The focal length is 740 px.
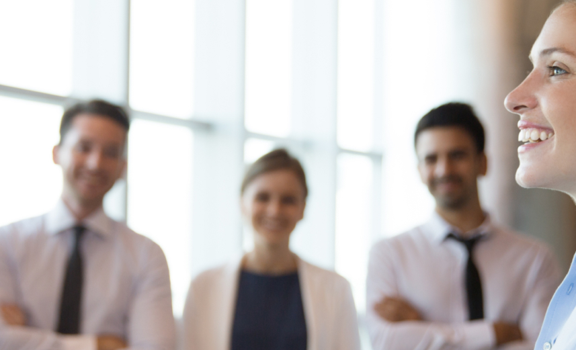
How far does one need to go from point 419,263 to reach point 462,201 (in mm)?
319

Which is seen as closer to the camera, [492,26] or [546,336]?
[546,336]

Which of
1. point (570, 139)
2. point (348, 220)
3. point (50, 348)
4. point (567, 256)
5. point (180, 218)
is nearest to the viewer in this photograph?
point (570, 139)

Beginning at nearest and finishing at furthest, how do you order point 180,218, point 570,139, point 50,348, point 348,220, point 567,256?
point 570,139 → point 50,348 → point 567,256 → point 180,218 → point 348,220

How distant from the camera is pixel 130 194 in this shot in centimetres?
543

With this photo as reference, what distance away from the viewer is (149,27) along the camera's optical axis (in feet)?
18.4

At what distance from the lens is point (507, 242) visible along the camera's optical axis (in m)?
3.11

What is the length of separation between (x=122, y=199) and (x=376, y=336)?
266 centimetres

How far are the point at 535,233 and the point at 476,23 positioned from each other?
149 cm

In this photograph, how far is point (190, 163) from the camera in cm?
611

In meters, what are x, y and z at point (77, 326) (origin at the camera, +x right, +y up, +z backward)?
(-0.81, -0.58, -2.81)

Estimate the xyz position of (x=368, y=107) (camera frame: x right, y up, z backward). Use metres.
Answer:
(0.84, 0.70, -7.80)

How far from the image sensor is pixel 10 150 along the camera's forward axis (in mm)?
4582

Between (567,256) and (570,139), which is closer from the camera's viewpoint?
(570,139)

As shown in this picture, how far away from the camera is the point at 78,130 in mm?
2985

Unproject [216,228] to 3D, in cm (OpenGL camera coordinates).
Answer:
(-59, -45, -614)

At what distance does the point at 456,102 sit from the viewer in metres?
3.15

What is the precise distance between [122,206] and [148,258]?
6.83 feet

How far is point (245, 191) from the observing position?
3163 mm

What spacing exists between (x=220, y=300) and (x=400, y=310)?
720mm

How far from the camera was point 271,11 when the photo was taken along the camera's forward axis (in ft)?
22.4

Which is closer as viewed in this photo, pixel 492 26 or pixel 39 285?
pixel 39 285

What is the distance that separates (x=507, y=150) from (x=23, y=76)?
3180 mm
